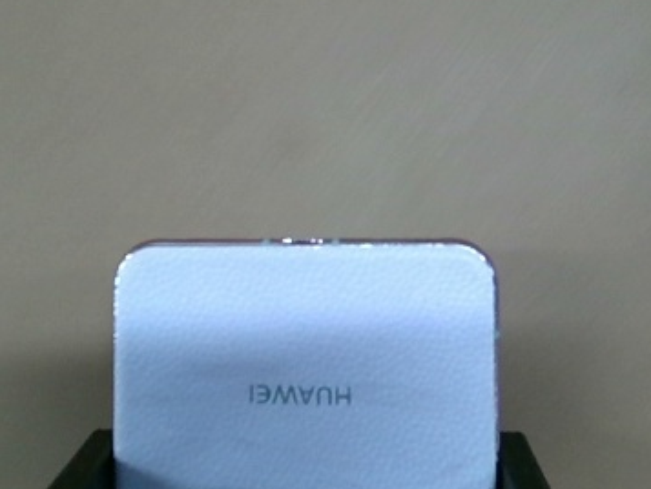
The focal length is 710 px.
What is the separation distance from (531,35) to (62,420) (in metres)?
0.143

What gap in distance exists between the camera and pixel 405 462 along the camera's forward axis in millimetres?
130

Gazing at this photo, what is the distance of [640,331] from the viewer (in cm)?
16.5

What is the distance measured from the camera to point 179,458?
0.432 ft

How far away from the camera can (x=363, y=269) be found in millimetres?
129

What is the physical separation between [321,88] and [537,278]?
2.67 inches

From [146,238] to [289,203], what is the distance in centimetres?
3.4

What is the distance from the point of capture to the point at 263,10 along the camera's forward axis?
16.8cm

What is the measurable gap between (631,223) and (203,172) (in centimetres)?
10.2

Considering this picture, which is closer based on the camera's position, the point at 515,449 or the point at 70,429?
the point at 515,449

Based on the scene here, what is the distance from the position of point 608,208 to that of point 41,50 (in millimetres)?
141

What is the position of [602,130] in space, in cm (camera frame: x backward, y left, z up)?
(-16.6, -6.7, 2.7)

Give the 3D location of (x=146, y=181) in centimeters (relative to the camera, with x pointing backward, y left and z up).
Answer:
(-16.8, 4.2, 1.5)

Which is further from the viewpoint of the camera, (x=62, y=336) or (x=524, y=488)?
(x=62, y=336)

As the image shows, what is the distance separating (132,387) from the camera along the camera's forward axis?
0.132m

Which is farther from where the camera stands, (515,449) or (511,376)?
(511,376)

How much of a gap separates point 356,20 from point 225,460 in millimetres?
103

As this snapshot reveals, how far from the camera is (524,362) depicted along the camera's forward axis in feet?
0.543

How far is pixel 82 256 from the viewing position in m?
0.168

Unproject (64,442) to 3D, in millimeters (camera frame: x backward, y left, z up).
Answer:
(-168, 60, -45)

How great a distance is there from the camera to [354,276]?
129mm
